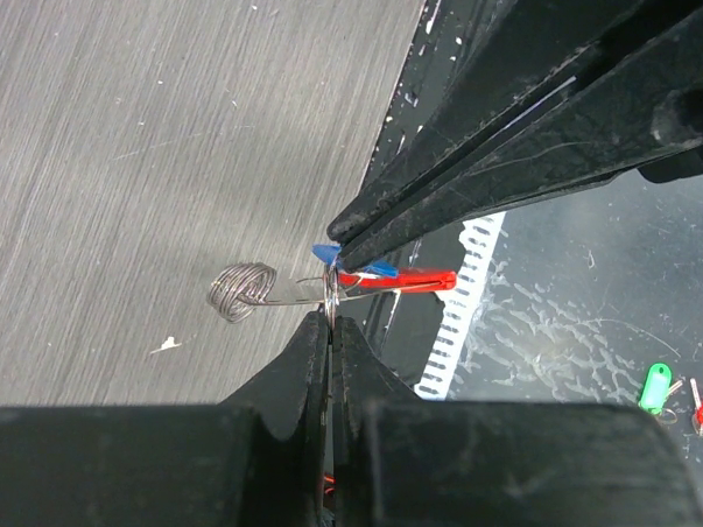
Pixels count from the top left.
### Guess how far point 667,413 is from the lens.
Somewhere near 48.1 cm.

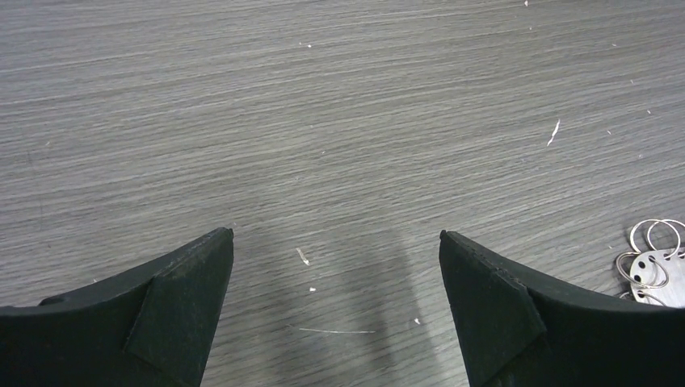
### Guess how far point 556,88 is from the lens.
Somewhere near 25.0 cm.

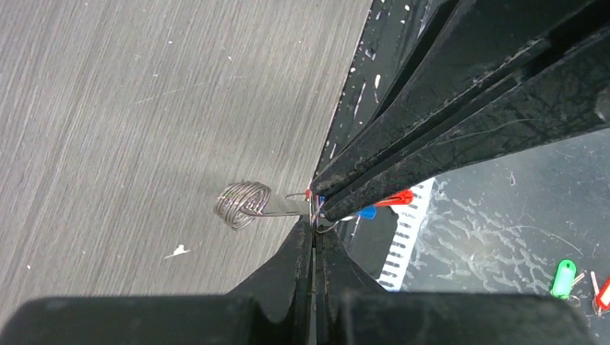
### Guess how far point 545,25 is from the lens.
Somewhere near 6.9 cm.

